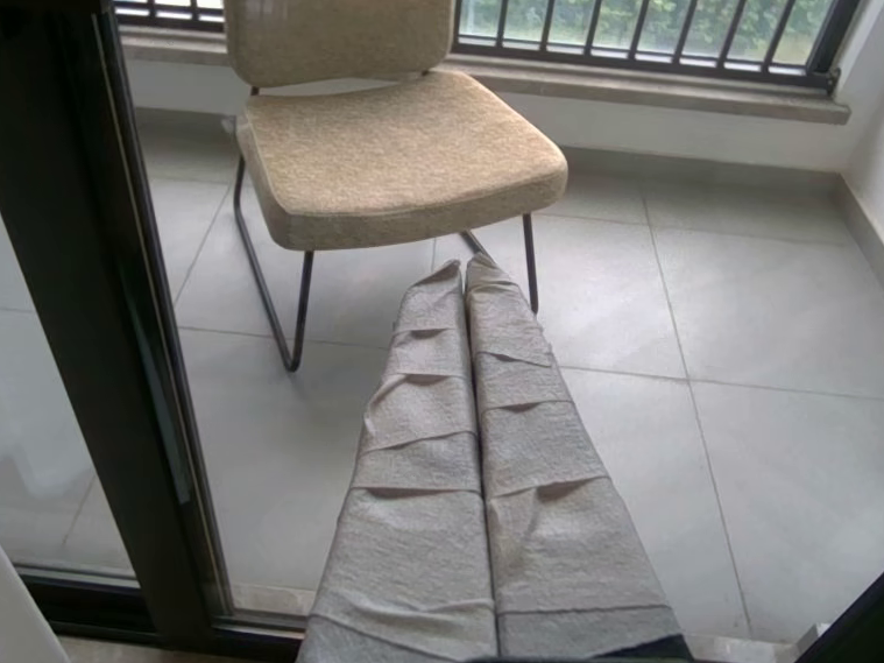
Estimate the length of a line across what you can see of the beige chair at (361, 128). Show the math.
Physical span ≈ 62.2 cm
Edge pixels: (235, 136), (526, 119)
Apparent span = sqrt((526 - 235)^2 + (136 - 119)^2) = 291 px
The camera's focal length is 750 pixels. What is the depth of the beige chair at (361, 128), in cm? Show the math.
Distance = focal length * physical span / apparent span = 750 * 62.2 / 291 = 160.3 cm
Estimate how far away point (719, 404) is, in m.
1.56
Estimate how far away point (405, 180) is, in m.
1.43
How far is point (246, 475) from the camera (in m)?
1.40
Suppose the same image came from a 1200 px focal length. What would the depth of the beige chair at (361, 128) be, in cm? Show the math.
Distance = focal length * physical span / apparent span = 1200 * 62.2 / 291 = 256.5 cm
